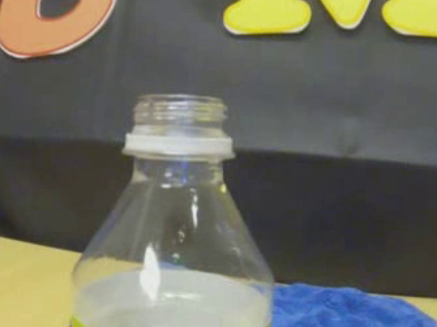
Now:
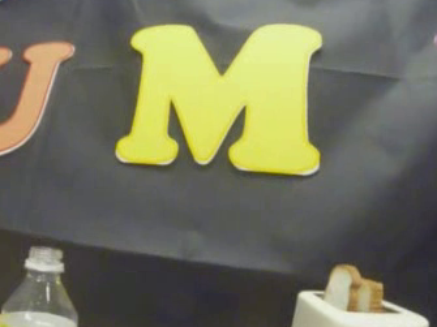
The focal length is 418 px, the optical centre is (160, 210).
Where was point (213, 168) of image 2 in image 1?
[363, 34]
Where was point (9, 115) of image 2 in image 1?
[75, 3]
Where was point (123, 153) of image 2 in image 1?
[235, 23]
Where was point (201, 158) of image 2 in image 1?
[345, 21]
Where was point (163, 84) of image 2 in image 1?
out of view
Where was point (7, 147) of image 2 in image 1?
[77, 39]
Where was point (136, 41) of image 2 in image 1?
out of view
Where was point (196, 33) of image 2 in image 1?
out of view
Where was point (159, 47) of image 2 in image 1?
out of view
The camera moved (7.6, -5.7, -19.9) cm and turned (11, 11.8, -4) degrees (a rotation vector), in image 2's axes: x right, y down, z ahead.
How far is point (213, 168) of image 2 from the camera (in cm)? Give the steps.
Same point in image 1: (363, 34)
Lens distortion: too large to triangulate
Estimated depth ≈ 69.4 cm
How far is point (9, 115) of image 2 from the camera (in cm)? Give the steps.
Same point in image 1: (75, 3)
Lens distortion: too large to triangulate
Estimated depth ≈ 85.4 cm
